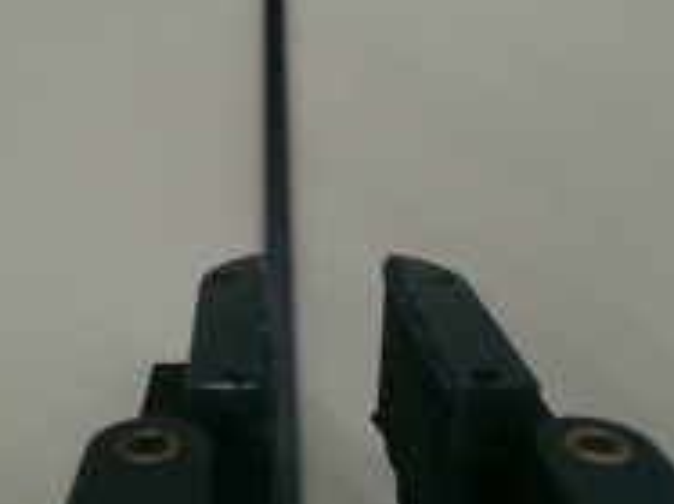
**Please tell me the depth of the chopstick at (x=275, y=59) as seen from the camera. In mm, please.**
178 mm

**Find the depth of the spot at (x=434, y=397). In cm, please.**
7.9 cm

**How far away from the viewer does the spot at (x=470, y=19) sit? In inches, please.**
7.4 in

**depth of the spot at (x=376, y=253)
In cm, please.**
15.4 cm

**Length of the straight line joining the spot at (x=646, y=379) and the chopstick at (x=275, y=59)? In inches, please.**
4.0 in

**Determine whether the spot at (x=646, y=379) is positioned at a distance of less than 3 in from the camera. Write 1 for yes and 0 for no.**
0

